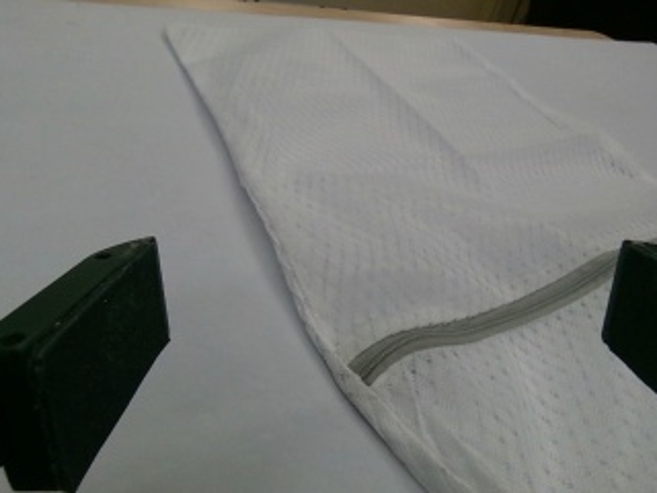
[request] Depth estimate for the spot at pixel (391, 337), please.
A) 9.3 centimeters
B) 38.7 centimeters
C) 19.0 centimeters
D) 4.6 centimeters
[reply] C
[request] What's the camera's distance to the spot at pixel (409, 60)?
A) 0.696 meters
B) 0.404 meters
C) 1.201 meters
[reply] B
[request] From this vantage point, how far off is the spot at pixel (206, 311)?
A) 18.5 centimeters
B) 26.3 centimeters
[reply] A
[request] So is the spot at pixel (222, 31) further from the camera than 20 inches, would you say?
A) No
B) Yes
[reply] A
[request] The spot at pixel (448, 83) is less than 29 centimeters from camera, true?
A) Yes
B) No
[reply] B
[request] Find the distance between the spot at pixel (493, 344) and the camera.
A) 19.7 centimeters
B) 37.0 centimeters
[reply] A
